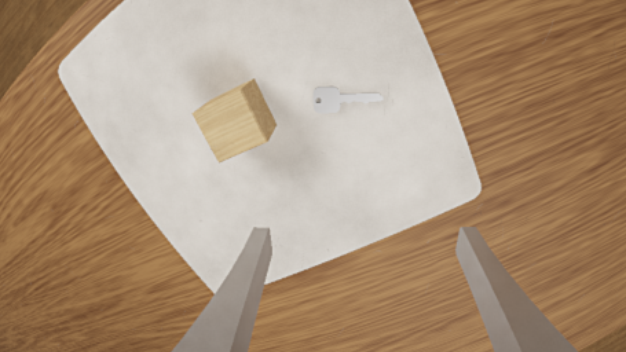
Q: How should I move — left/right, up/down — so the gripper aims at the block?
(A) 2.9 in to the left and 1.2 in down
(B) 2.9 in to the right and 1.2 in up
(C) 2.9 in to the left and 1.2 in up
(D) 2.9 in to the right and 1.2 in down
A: (C)
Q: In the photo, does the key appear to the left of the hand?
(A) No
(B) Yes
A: (B)
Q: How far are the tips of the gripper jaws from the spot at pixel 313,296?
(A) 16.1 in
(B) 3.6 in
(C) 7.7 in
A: (C)
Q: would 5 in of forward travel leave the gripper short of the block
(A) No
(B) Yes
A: (A)
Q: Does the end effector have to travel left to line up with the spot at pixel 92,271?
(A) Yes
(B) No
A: (A)
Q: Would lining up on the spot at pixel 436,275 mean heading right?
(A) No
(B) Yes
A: (B)
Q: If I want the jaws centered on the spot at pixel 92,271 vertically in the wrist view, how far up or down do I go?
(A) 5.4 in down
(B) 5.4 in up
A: (A)
